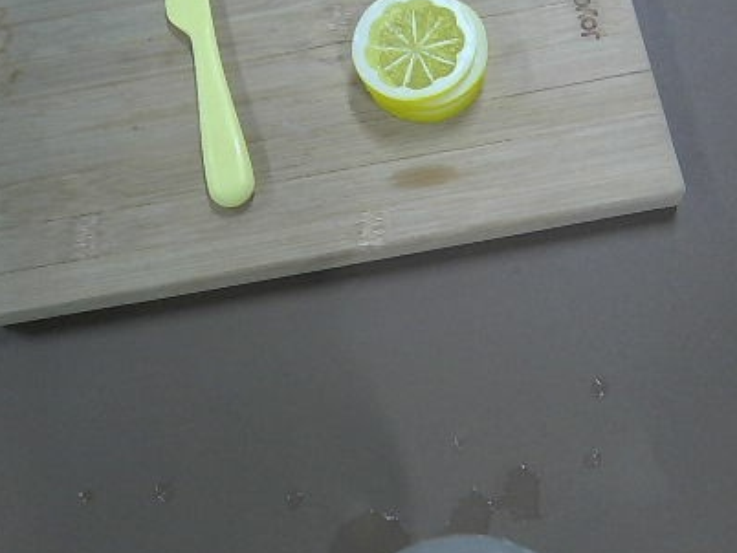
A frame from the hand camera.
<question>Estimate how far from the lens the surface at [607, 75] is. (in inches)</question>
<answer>Maybe 15.6 in.</answer>
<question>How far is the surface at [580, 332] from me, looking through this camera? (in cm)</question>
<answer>It's roughly 38.1 cm from the lens.</answer>
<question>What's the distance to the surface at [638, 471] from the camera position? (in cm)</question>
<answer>36.1 cm or so.</answer>
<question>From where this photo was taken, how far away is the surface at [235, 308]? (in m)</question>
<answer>I'd say 0.403 m.</answer>
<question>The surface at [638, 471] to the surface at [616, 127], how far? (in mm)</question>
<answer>156 mm</answer>
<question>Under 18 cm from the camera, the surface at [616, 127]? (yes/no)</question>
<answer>No.</answer>
